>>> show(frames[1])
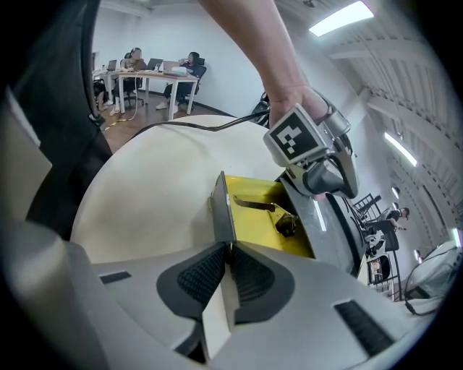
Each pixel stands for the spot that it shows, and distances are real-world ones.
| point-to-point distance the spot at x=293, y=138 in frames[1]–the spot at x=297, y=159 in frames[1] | 2.6 cm |
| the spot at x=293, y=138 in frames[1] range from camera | 10.5 cm |
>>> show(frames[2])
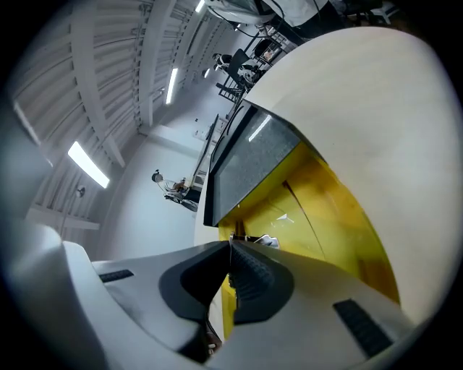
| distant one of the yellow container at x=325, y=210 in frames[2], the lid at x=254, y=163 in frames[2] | the lid |
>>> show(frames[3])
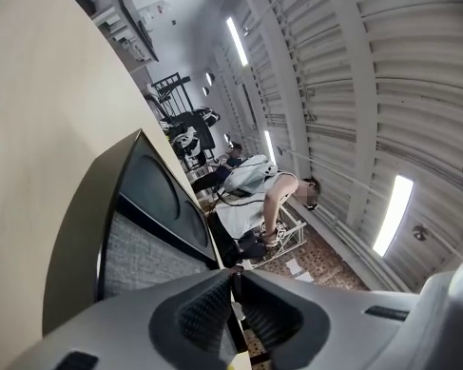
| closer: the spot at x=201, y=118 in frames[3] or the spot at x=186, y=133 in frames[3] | the spot at x=186, y=133 in frames[3] |
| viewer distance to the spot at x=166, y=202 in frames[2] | 269.5 cm |
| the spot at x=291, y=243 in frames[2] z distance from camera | 11.4 cm |
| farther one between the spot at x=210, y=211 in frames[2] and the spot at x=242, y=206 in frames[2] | the spot at x=210, y=211 in frames[2] |
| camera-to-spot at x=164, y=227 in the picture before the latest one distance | 246.3 cm |
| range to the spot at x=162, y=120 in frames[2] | 330.7 cm |
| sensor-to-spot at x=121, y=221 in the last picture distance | 9.0 cm |
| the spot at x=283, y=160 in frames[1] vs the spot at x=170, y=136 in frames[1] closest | the spot at x=283, y=160 in frames[1] |
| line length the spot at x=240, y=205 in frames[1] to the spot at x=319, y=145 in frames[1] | 12.2 cm |
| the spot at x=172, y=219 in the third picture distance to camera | 14.9 cm |
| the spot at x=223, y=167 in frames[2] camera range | 24.5 cm |
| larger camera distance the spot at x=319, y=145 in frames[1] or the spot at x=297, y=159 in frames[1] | the spot at x=297, y=159 in frames[1] |
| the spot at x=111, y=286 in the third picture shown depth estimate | 5.9 cm |
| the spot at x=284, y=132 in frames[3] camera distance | 373.0 cm |
